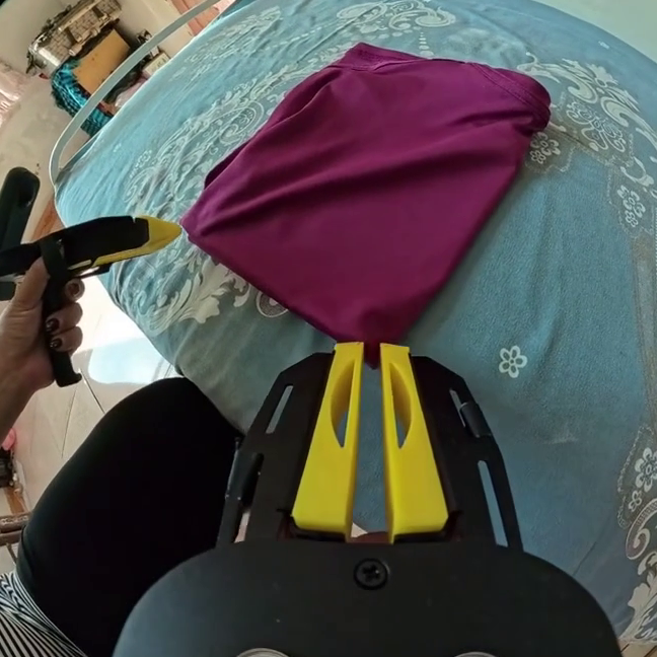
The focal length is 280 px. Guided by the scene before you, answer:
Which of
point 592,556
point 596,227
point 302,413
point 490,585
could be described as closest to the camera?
point 490,585

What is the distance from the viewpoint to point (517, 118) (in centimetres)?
19.5

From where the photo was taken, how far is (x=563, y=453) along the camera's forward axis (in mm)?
145

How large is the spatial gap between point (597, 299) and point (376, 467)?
223 mm

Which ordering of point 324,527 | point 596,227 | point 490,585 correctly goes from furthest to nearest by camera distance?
point 596,227 → point 324,527 → point 490,585

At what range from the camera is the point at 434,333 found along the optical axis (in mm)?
195

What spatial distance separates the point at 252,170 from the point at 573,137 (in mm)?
341

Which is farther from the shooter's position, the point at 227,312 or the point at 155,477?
the point at 227,312

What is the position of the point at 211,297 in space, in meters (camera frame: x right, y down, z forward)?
(-0.110, -0.030, 0.255)

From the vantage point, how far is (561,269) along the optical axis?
176mm

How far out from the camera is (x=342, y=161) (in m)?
0.240

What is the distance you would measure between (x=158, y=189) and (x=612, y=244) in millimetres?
532

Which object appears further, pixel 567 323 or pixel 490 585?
pixel 567 323

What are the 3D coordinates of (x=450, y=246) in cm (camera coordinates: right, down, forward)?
(9.3, -6.5, 20.2)

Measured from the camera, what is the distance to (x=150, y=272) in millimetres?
294

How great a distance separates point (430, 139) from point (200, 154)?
29.4 cm

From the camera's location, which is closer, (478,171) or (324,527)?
(324,527)

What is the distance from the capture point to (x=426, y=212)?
212mm

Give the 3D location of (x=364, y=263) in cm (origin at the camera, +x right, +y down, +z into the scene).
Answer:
(2.7, -5.1, 21.7)

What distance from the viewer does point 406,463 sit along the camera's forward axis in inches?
2.64

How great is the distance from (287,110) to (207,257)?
181mm

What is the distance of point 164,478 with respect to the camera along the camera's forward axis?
0.607 ft

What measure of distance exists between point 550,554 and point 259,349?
28.5 centimetres
